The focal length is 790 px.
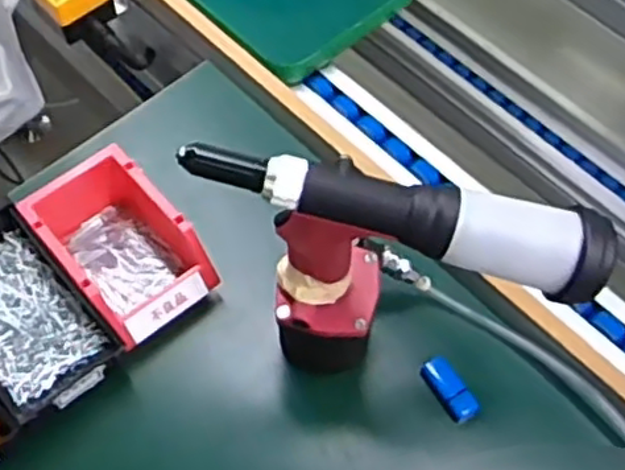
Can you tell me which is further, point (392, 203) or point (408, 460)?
point (408, 460)

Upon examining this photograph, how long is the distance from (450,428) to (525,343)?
0.325 ft

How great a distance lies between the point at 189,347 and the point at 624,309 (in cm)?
91.7

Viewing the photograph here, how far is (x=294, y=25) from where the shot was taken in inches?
38.28

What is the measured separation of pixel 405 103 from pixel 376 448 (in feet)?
2.71

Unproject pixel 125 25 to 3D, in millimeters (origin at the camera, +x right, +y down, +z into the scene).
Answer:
(-291, -325, 1249)

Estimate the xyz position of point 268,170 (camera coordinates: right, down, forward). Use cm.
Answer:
(-2.8, -4.1, 50.6)

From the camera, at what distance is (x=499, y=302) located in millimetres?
701

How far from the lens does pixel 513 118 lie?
1.29 m

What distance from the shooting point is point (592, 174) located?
1235 millimetres

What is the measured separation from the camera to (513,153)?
51.25 inches

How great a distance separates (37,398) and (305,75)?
1.404 feet

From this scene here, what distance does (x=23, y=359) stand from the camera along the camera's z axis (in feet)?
2.15

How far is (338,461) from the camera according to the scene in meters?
0.68

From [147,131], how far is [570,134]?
0.73 meters

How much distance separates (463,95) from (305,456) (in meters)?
0.81

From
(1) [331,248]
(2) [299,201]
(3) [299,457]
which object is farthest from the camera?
(3) [299,457]

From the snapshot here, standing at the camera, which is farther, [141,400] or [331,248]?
[141,400]

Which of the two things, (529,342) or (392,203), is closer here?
(392,203)

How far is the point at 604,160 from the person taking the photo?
1262mm

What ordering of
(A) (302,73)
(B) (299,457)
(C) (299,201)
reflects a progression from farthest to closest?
(A) (302,73) → (B) (299,457) → (C) (299,201)

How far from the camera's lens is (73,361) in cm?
65.9

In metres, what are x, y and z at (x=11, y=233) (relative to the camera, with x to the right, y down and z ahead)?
(-0.268, -0.002, 0.699)
